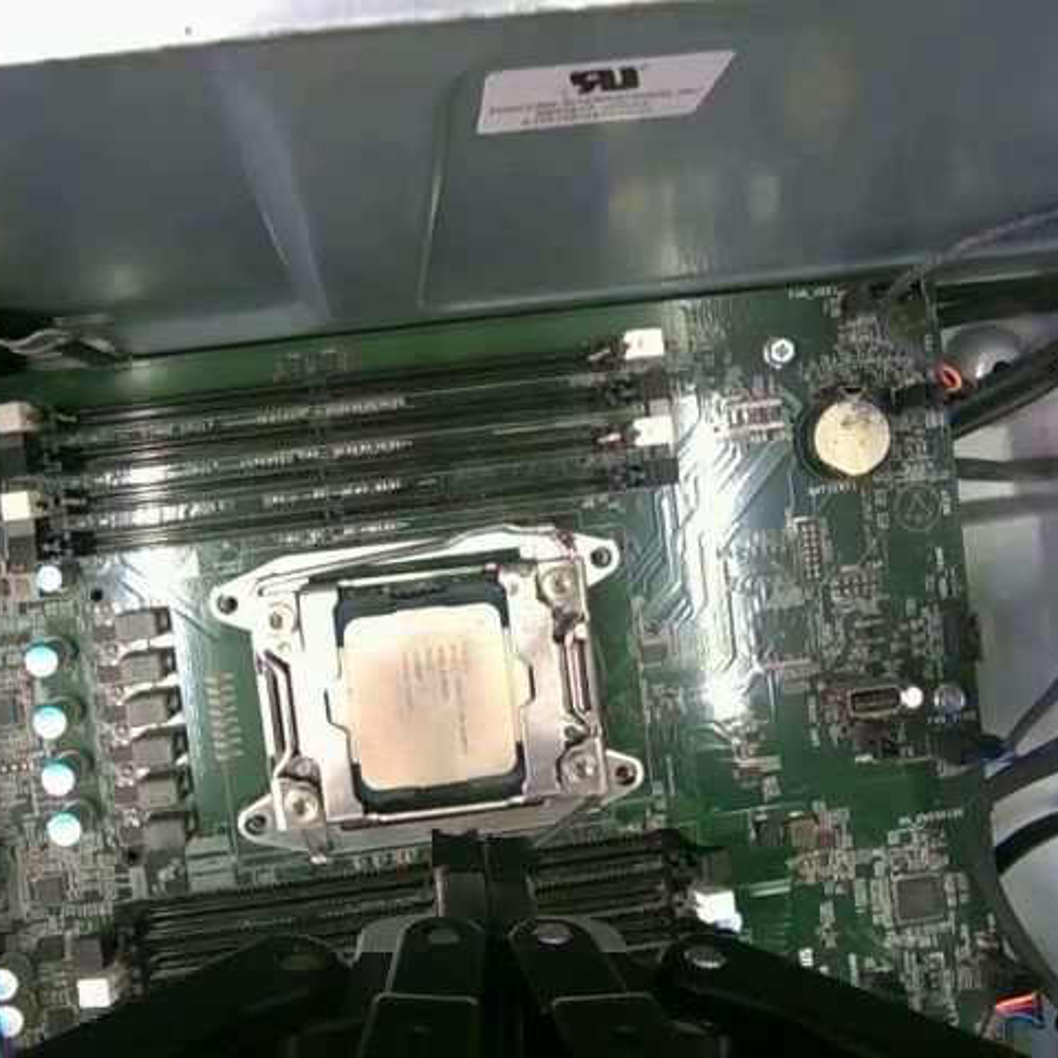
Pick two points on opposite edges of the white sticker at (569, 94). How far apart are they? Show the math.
Real span ≈ 3.0 cm
Edges: (481, 103), (716, 80)
Apparent span = √((716 - 481)² + (103 - 80)²) = 236 px
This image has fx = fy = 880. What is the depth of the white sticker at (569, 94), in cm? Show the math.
Depth = focal length × real span / apparent span = 880 × 3.0 / 236 = 11.2 cm
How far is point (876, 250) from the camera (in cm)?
20.9
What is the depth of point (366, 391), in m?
0.22
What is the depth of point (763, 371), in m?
0.23
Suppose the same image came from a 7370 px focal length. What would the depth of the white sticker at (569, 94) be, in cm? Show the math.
Depth = focal length × real span / apparent span = 7370 × 3.0 / 236 = 93.7 cm
